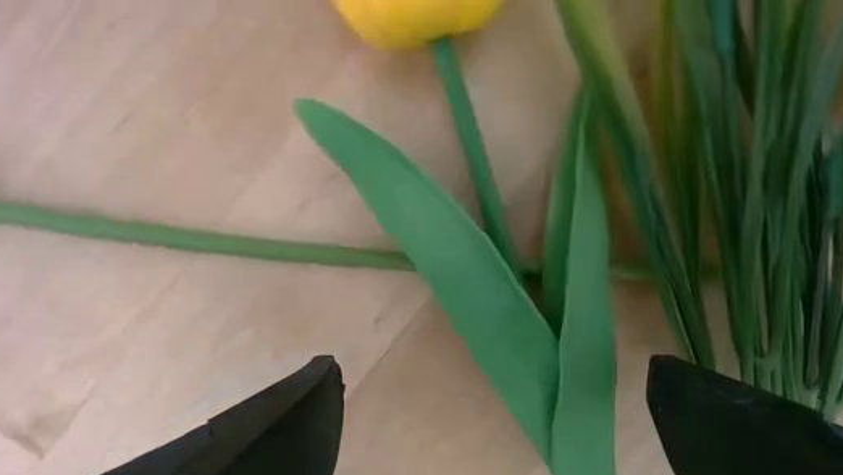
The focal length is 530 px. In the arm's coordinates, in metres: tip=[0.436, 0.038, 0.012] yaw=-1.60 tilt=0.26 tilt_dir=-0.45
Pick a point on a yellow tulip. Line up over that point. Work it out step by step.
Yellow tulip: pixel (390, 29)
Where the gripper would land: (490, 379)
Gap right in the picture ≈ -0.021 m
Gap up in the picture ≈ 0.068 m
Picture right, in the arm's axes = (cos(yaw), sin(yaw)) = (cos(-1.60), sin(-1.60)) = (-0.029, -1.000)
Picture up, in the arm's axes = (-sin(yaw), cos(yaw)) = (1.000, -0.029)
Move = gap right × picture right + gap up × picture up = -0.021 × (-0.029, -1.000) + 0.068 × (1.000, -0.029) = (0.069, 0.019) m
Goal = tip + move = (0.436, 0.038) + (0.069, 0.019) = (0.505, 0.057) m
Distance to move = √(0.069² + 0.019²) = 0.072 m
Lined up before moving (within 0.02 m)? 0.072 ≥ 0.02, so no
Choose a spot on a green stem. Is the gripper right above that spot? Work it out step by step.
Green stem: pixel (448, 62)
Where the gripper would land: (490, 379)
Gap right in the picture ≈ -0.009 m
Gap up in the picture ≈ 0.068 m
Picture right, in the arm's axes = (cos(yaw), sin(yaw)) = (cos(-1.60), sin(-1.60)) = (-0.029, -1.000)
Picture up, in the arm's axes = (-sin(yaw), cos(yaw)) = (1.000, -0.029)
Move = gap right × picture right + gap up × picture up = -0.009 × (-0.029, -1.000) + 0.068 × (1.000, -0.029) = (0.068, 0.007) m
Goal = tip + move = (0.436, 0.038) + (0.068, 0.007) = (0.504, 0.045) m
Distance to move = √(0.068² + 0.007²) = 0.068 m
Lined up (within 0.02 m)? 0.068 ≥ 0.02, so no
